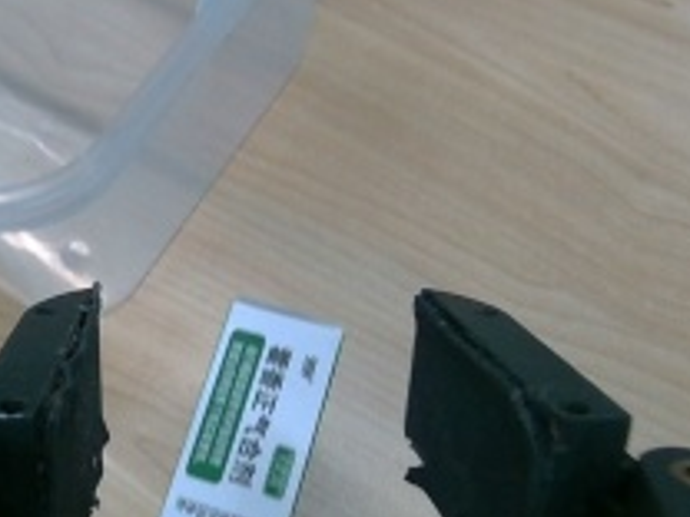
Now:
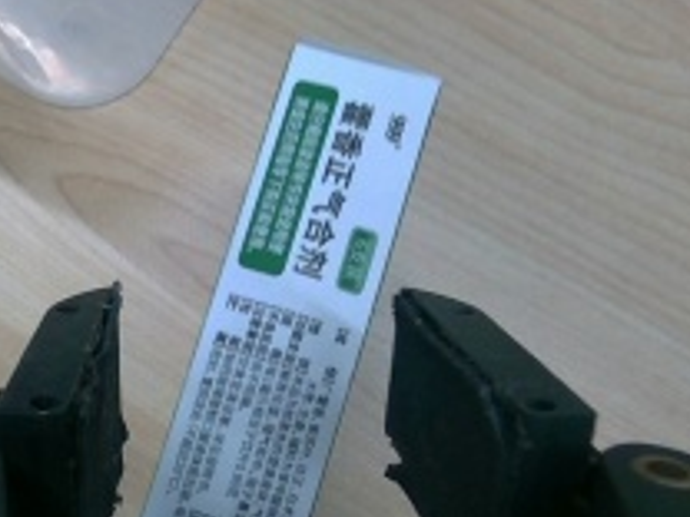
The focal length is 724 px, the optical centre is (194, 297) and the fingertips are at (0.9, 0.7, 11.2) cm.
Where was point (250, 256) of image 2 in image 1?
[195, 467]
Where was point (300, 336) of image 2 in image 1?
out of view
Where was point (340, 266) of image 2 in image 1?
[265, 476]
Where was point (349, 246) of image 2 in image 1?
[273, 460]
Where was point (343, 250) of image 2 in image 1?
[268, 463]
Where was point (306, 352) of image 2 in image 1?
out of view
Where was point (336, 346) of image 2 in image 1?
out of view
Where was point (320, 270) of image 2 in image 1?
[250, 479]
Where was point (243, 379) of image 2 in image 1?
out of view
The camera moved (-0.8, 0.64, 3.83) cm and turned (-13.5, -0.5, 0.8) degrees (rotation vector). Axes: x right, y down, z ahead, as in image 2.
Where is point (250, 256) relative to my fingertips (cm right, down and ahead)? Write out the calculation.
In image 1: (195, 467)
Lens distortion: small
Without the rotation = (195, 467) rotated by (13.5, 0.5, -0.8) degrees = (202, 293)
Shift in x = 202 − 250 = -48 px
Pixels from centre = 202 − 194 = 8 px
Depth = (focal length × move right − pixels from centre × move ahead) ÷ shift = (724 × (-0.8) − 8 × 3.83) ÷ (-48) = (-579.2 − 30.64) ÷ (-48) = -609.84 ÷ (-48) = 12.7 cm
Right of the camera = (x − centre x) × depth ÷ focal length = (250 − 194) × 12.7 ÷ 724 = 1.0 cm
Down from the camera = (y − centre y) × depth ÷ focal length = (256 − 297) × 12.7 ÷ 724 = -0.7 cm
Offset = (right, down, depth) − fingertips = (1.0, -0.7, 12.7) − (0.9, 0.7, 11.2) = (0.1, -1.4, 1.5) cm
Between the fingers? no
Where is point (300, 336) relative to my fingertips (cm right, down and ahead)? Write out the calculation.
In image 1: out of view, so can't triangulate
Depth by eye ≈ 12.4 cm
Right of the camera = (x − centre x) × depth ÷ focal length = (300 − 194) × 12.4 ÷ 724 = 1.8 cm
Down from the camera = (y − centre y) × depth ÷ focal length = (336 − 297) × 12.4 ÷ 724 = 0.7 cm
Offset = (right, down, depth) − fingertips = (1.8, 0.7, 12.4) − (0.9, 0.7, 11.2) = (0.9, 0.0, 1.2) cm
Between the fingers? maybe
